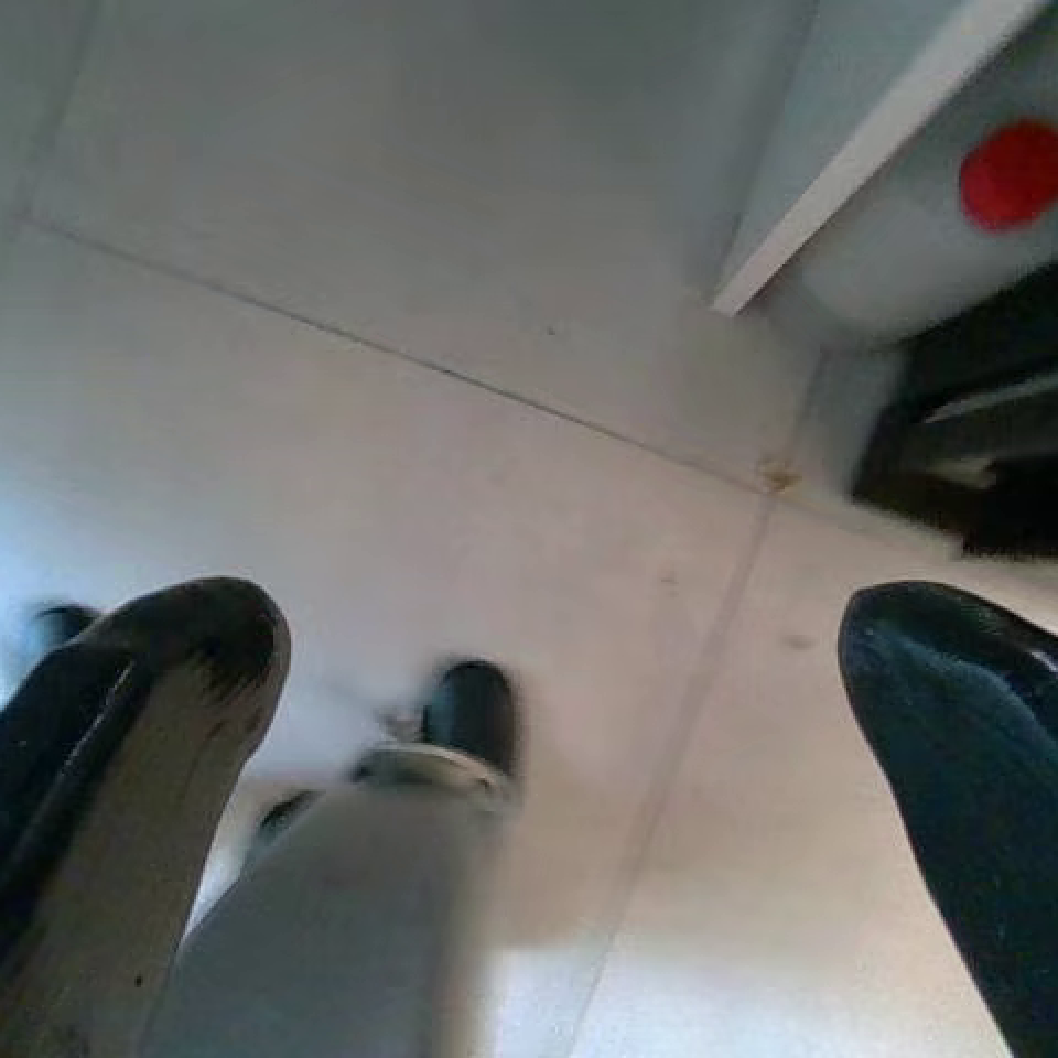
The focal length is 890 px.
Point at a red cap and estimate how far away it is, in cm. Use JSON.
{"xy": [1019, 170], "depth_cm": 40.2}
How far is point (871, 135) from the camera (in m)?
0.352
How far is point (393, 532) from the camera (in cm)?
64.8
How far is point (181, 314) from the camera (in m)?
0.657
